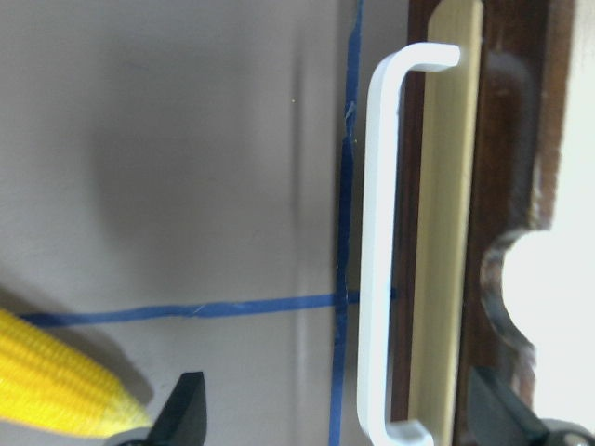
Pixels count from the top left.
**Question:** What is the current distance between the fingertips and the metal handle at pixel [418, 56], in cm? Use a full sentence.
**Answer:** The metal handle at pixel [418, 56] lies roughly 12.7 centimeters from the fingertips.

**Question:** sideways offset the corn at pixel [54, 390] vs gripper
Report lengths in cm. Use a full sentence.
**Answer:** The left/right gap between the gripper fingers and the corn at pixel [54, 390] measures 14.5 centimeters left.

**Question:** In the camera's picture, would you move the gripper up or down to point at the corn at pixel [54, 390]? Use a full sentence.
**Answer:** Pointing the TCP at the corn at pixel [54, 390] means moving it in the image down.

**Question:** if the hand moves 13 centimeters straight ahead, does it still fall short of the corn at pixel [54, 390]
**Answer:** no

